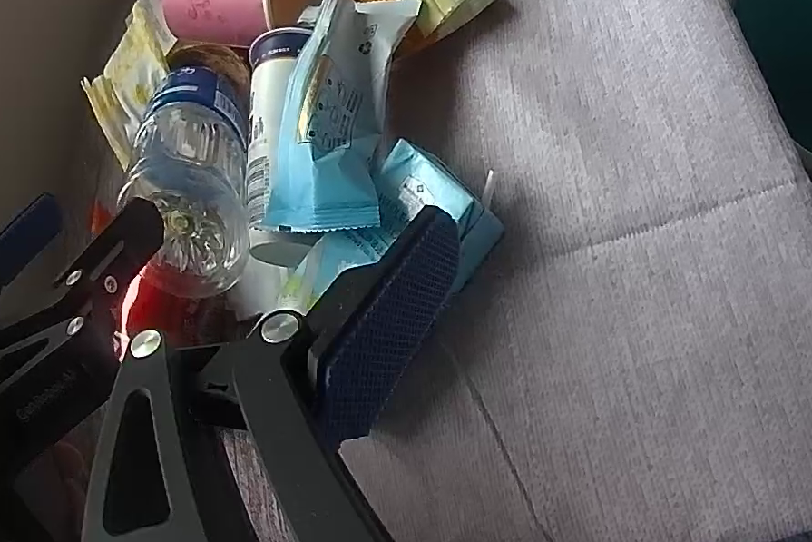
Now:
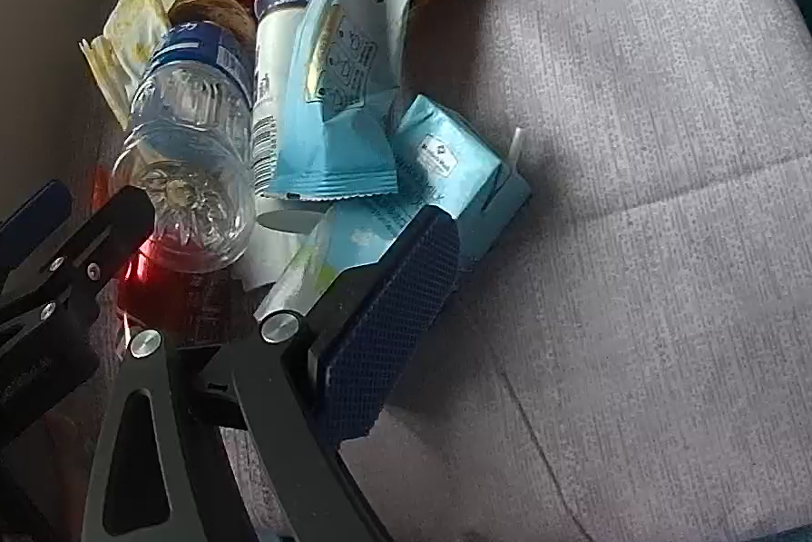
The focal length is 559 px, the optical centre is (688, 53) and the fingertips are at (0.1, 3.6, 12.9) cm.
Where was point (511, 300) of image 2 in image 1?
[485, 331]
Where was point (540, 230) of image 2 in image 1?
[511, 266]
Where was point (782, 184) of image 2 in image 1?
[736, 220]
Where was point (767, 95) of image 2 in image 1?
[722, 139]
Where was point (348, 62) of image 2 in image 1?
[336, 108]
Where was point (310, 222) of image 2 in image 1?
[299, 255]
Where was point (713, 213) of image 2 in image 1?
[672, 248]
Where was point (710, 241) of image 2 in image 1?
[670, 273]
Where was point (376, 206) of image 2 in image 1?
[360, 239]
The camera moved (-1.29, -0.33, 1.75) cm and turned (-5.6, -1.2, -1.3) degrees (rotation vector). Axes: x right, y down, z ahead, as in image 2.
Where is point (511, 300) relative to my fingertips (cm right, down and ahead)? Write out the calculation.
Match in image 1: (485, 331)
Lens distortion: too large to triangulate
Estimated depth ≈ 18.9 cm
Right of the camera ≈ -6.7 cm
Down from the camera ≈ 9.3 cm
Offset = (right, down, depth) - fingertips = (-6.7, 9.3, 18.9) - (0.1, 3.6, 12.9) = (-6.8, 5.7, 6.0) cm
Would the fingertips close on that exact spot? no
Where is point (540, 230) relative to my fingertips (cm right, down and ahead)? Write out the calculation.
Match in image 1: (511, 266)
Lens distortion: too large to triangulate
Estimated depth ≈ 20.2 cm
Right of the camera ≈ -5.7 cm
Down from the camera ≈ 6.8 cm
Offset = (right, down, depth) - fingertips = (-5.7, 6.8, 20.2) - (0.1, 3.6, 12.9) = (-5.8, 3.2, 7.3) cm
Would the fingertips close on that exact spot? no
